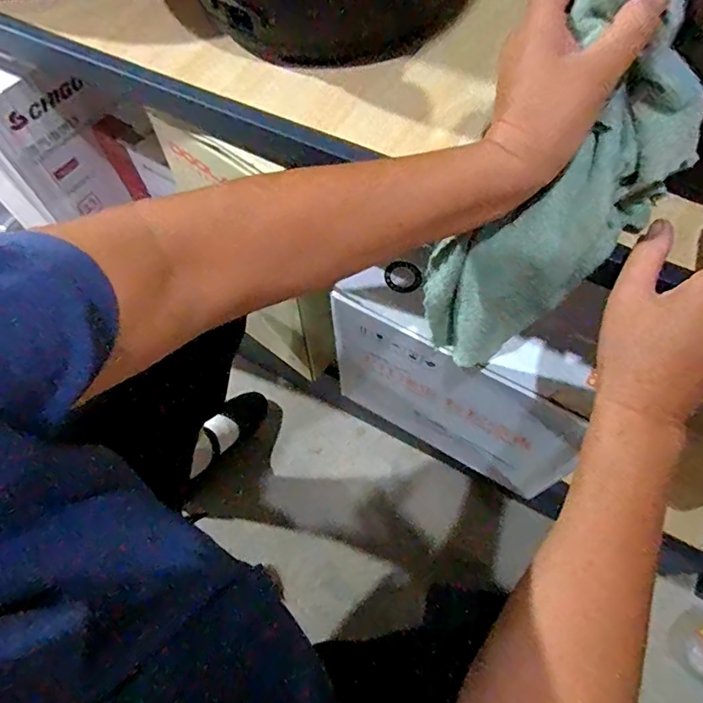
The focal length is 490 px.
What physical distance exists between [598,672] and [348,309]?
0.397 metres

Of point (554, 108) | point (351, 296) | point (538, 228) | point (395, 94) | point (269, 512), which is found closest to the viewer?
point (554, 108)

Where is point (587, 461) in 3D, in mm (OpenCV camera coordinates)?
(148, 69, 306)

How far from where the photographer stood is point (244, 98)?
433 mm

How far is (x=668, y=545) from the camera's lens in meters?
0.818

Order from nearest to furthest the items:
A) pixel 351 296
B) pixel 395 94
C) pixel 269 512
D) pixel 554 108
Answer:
pixel 554 108 → pixel 395 94 → pixel 351 296 → pixel 269 512

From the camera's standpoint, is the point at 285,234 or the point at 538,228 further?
the point at 538,228

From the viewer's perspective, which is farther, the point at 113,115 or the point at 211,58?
the point at 113,115

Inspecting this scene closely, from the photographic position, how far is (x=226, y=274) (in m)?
0.292

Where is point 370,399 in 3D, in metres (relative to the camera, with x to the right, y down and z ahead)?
(0.029, 0.073, 0.748)

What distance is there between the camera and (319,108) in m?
0.417

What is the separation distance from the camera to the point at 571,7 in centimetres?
30.1

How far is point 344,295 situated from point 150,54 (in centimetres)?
30.4

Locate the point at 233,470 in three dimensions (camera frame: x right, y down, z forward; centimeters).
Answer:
(-21.9, 22.0, 90.8)

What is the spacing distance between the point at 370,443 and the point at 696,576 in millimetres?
566

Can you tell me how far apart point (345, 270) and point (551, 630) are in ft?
0.829

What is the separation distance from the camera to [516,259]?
35.1 cm

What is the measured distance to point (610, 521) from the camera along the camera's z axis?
29.2 cm

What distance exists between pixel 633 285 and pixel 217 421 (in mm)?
724

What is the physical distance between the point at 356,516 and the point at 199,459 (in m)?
0.286

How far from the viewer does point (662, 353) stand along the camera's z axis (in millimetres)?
291

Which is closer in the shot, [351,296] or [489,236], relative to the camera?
[489,236]

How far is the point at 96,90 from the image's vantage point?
622mm
